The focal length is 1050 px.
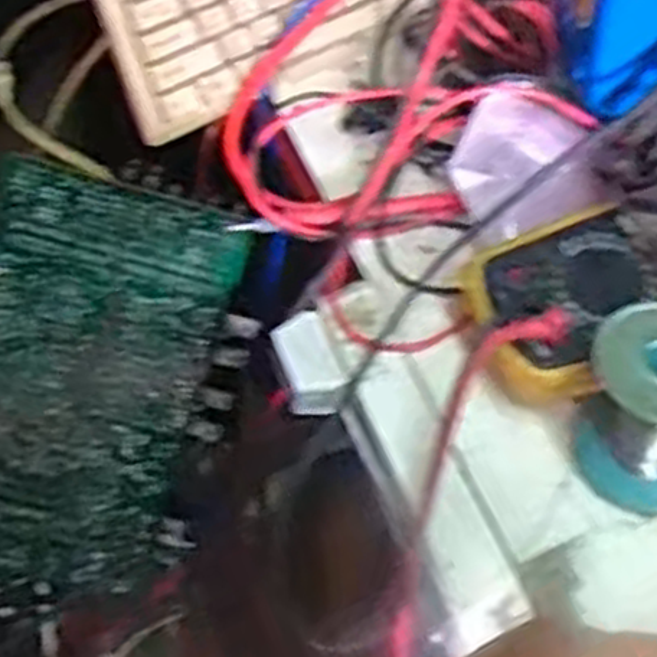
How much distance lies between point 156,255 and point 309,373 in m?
0.208

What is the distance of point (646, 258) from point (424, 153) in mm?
141

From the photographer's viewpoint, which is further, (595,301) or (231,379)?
(231,379)

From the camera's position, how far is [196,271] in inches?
27.33

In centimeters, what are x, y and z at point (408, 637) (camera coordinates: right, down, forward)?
(3.4, 12.2, 44.7)

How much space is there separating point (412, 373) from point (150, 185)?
9.83 inches

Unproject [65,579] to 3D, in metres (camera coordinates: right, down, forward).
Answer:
(-0.192, 0.181, 0.849)

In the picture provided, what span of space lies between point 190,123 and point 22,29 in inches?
6.98

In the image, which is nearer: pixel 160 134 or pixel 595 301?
pixel 595 301

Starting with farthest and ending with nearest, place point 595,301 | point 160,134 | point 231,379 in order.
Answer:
point 231,379, point 160,134, point 595,301

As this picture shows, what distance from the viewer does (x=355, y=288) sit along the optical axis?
52.6 centimetres

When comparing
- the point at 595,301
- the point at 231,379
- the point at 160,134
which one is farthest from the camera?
the point at 231,379

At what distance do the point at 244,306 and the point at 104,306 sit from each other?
91 mm

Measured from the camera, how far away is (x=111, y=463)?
2.611 feet

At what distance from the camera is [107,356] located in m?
0.740

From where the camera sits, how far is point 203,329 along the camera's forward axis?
2.363 ft

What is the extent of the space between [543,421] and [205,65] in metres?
0.262

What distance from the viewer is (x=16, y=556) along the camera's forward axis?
84.6 cm

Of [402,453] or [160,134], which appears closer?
[402,453]

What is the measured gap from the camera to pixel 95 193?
2.185ft

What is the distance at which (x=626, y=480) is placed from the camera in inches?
18.16

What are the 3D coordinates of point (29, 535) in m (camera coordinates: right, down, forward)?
(-0.215, 0.146, 0.834)

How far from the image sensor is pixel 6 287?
2.350 feet
